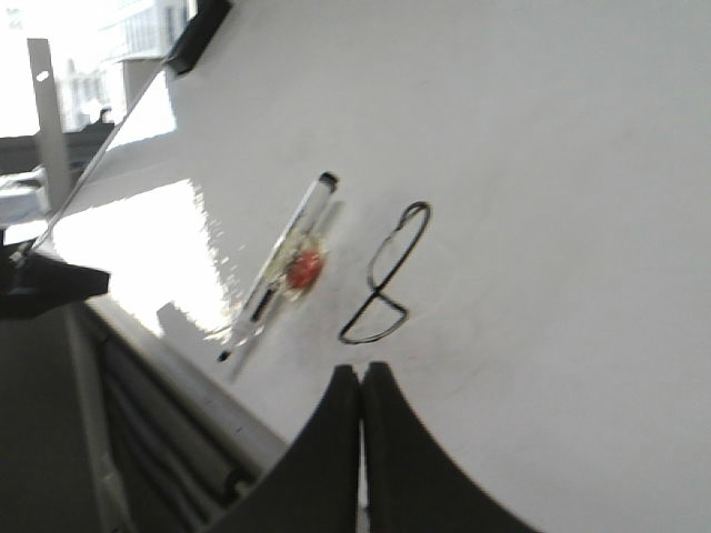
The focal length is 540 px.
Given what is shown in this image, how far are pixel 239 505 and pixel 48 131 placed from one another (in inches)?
38.76

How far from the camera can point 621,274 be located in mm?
233

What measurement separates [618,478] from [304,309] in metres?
0.213

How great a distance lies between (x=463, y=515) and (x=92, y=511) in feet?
3.787

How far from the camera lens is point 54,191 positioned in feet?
2.998

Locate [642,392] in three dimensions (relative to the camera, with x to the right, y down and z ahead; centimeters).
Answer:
(10.6, 5.2, 20.6)

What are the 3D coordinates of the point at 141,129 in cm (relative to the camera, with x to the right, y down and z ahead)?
(-32.9, -18.9, 82.6)

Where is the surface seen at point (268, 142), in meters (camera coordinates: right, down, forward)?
(-0.087, -0.107, 0.518)

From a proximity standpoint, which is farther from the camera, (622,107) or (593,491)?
(622,107)

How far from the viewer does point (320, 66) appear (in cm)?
52.2

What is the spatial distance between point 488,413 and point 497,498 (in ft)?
0.113

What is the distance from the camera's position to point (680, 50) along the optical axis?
276mm

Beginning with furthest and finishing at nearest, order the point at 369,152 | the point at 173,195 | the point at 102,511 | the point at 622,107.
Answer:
the point at 102,511 > the point at 173,195 > the point at 369,152 > the point at 622,107

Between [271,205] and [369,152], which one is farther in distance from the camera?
[271,205]

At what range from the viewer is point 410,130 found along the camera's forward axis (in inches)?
14.94

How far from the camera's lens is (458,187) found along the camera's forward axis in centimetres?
32.1

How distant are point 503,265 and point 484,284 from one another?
0.044 feet

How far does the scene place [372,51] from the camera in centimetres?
47.0

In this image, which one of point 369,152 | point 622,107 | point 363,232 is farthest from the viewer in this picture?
point 369,152

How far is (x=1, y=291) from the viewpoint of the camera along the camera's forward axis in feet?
1.304

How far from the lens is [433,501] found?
0.066 metres

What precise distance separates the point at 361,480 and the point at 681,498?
11.5cm

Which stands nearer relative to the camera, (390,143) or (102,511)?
(390,143)
